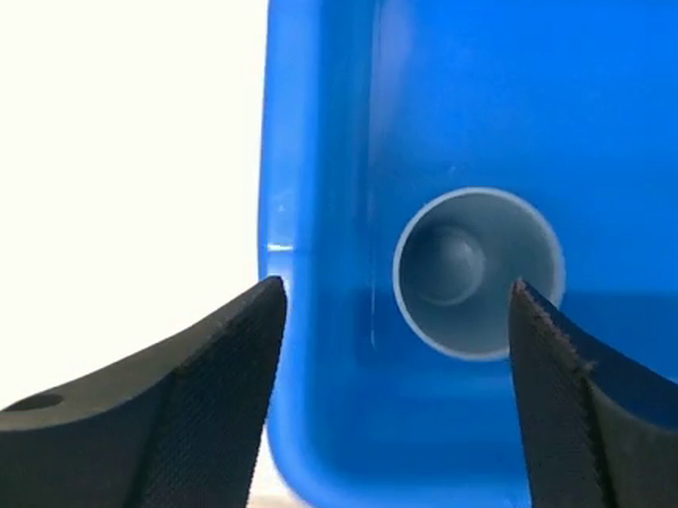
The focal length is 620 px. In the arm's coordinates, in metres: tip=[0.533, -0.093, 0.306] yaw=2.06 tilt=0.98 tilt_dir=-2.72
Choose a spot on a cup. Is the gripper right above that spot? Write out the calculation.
Cup: pixel (475, 241)
Spot straight below the gripper: (365, 277)
Offset right in the picture ≈ 0.076 m
Offset up in the picture ≈ 0.026 m
Picture right, in the arm's axes = (cos(yaw), sin(yaw)) = (cos(2.06), sin(2.06)) = (-0.470, 0.883)
Picture up, in the arm's axes = (-sin(yaw), cos(yaw)) = (-0.883, -0.470)
Move = offset right · picture right + offset up · picture up = 0.076 · (-0.470, 0.883) + 0.026 · (-0.883, -0.470) = (-0.059, 0.055) m
New position = tip + move = (0.533, -0.093) + (-0.059, 0.055) = (0.474, -0.038) m
Length of the move = √((-0.059)² + 0.055²) = 0.081 m
Lined up (within 0.02 m)? 0.081 ≥ 0.02, so no
